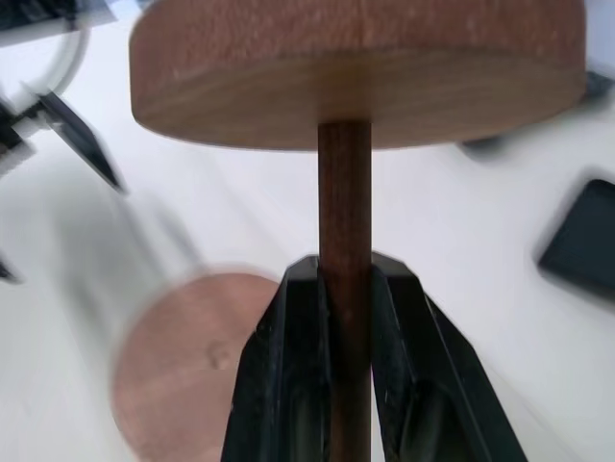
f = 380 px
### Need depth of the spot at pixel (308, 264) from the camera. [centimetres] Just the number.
8.9

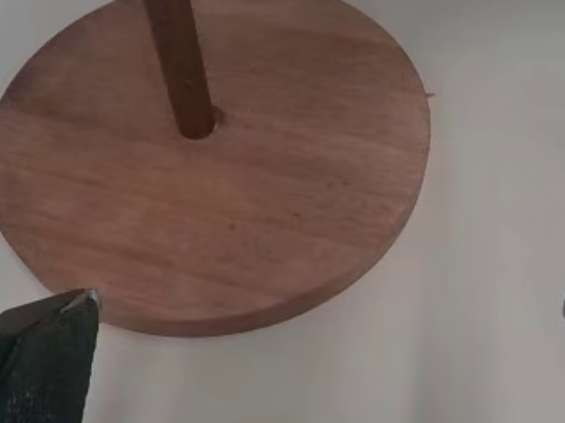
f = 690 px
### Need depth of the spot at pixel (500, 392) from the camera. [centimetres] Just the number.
17.1

